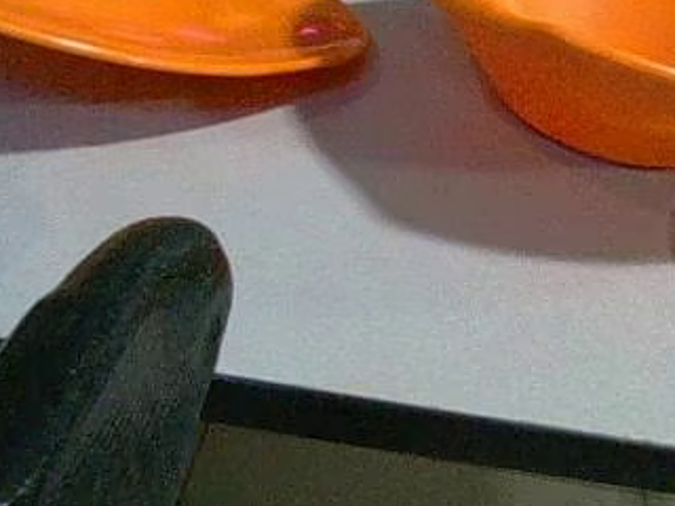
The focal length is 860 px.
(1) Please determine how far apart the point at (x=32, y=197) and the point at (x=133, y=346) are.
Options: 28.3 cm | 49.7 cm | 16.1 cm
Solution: 16.1 cm
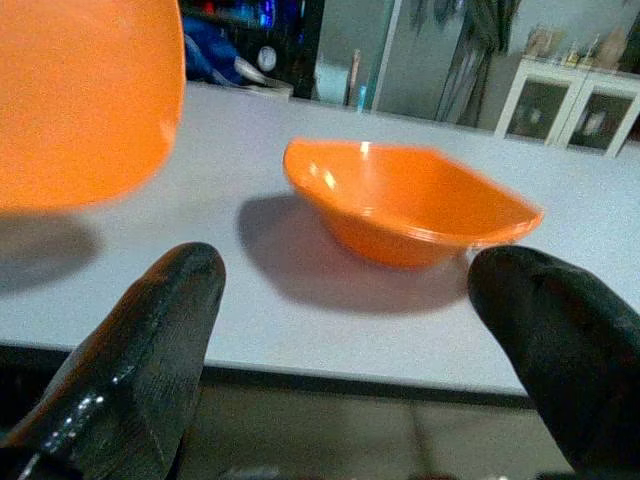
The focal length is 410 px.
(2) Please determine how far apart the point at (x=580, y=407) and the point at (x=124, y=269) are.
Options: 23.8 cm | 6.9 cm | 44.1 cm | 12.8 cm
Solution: 23.8 cm
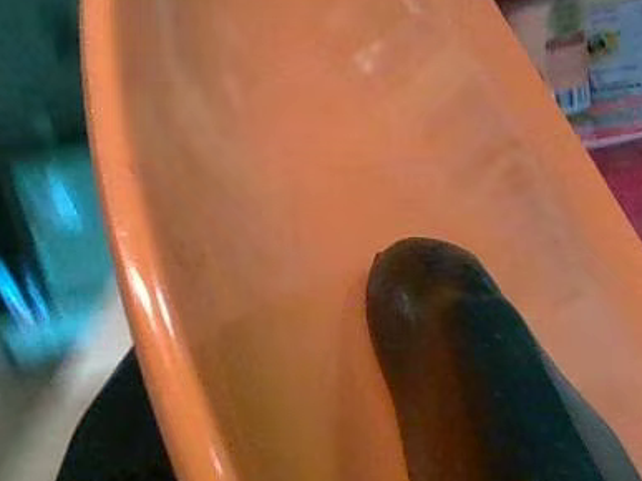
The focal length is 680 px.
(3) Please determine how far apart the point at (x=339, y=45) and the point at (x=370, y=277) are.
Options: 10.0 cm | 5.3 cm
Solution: 5.3 cm
